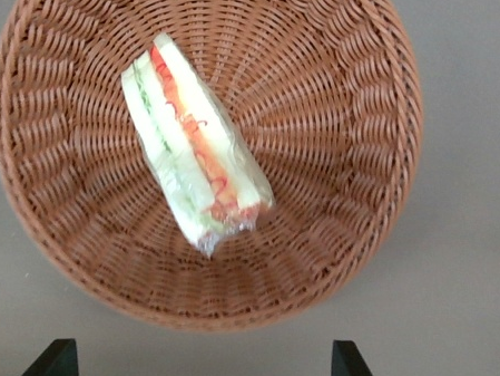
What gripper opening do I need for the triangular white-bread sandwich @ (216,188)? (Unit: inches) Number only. 2.1
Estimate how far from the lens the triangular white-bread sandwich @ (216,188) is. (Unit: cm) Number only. 23.4
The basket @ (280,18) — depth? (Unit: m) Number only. 0.311
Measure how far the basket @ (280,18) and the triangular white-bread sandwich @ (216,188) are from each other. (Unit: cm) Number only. 15.3
